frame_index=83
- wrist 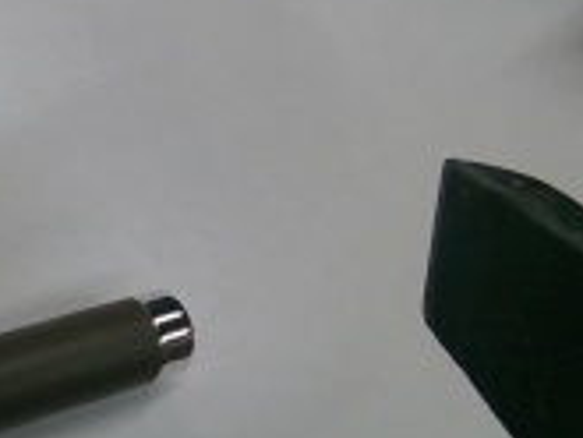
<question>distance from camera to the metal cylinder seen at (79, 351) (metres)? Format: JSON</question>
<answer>{"result_m": 0.151}</answer>
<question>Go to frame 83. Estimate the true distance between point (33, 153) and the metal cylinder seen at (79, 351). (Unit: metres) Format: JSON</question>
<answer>{"result_m": 0.059}</answer>
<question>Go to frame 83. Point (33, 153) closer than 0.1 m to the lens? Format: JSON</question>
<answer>{"result": false}</answer>
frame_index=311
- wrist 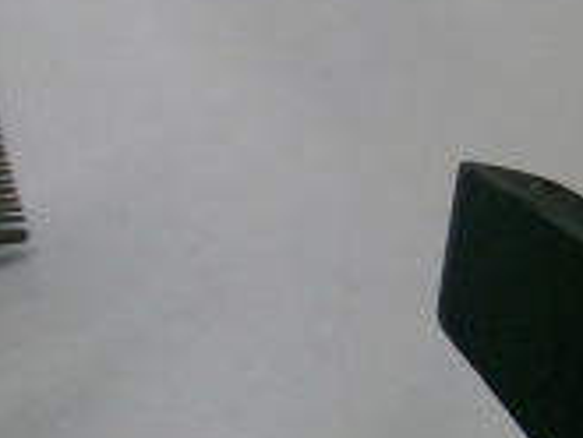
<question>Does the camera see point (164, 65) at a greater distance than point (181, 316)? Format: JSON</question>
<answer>{"result": true}</answer>
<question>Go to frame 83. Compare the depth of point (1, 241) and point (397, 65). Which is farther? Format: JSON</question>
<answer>{"result": "point (397, 65)"}</answer>
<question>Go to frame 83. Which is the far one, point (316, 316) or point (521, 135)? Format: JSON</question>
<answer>{"result": "point (521, 135)"}</answer>
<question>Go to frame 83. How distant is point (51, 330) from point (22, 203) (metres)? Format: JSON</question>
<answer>{"result_m": 0.041}</answer>
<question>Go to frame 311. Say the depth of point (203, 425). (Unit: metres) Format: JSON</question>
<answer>{"result_m": 0.173}</answer>
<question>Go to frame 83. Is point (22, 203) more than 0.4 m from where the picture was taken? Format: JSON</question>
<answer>{"result": false}</answer>
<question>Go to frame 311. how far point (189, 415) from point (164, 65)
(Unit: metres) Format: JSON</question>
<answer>{"result_m": 0.102}</answer>
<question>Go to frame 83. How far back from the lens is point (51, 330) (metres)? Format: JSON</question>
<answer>{"result_m": 0.151}</answer>
